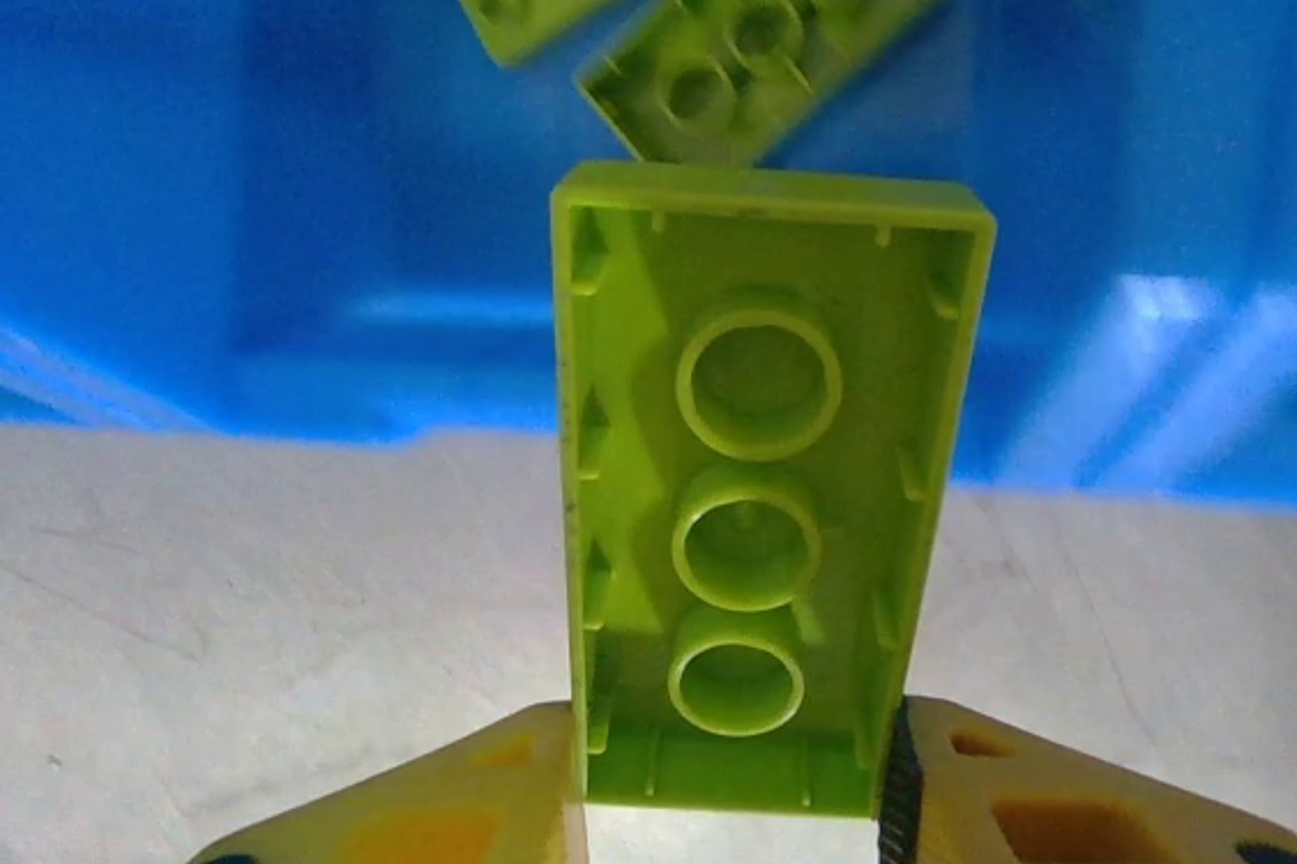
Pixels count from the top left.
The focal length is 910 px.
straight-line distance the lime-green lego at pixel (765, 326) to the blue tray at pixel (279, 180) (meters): 0.131
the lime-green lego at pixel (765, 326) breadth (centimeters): 3.3
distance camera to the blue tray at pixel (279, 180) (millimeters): 166
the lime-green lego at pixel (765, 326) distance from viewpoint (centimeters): 7.4
